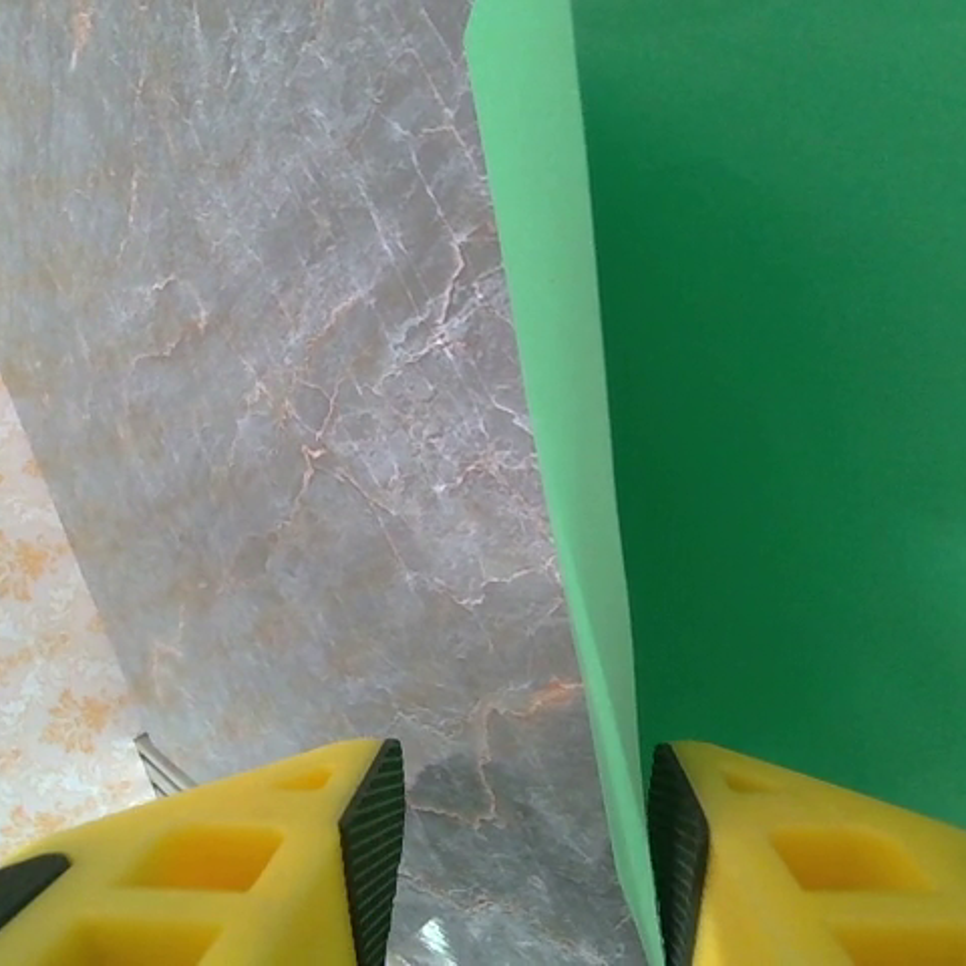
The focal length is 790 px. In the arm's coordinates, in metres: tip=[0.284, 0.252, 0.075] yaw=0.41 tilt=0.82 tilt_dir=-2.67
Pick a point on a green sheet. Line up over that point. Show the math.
Green sheet: pixel (846, 236)
Going straight down, the gripper lands at: (785, 577)
Offset right in the image ≈ -0.002 m
Offset up in the image ≈ 0.053 m
Image right, in the arm's axes = (cos(yaw), sin(yaw)) = (cos(0.41), sin(0.41)) = (0.917, 0.399)
Image up, in the arm's axes = (-sin(yaw), cos(yaw)) = (-0.399, 0.917)
Move = offset right · image right + offset up · image up = -0.002 · (0.917, 0.399) + 0.053 · (-0.399, 0.917) = (-0.023, 0.048) m
Goal = tip + move = (0.284, 0.252) + (-0.023, 0.048) = (0.261, 0.300) m
Length of the move = √((-0.023)² + 0.048²) = 0.053 m
Lined up already (within 0.02 m)? 0.053 ≥ 0.02, so no
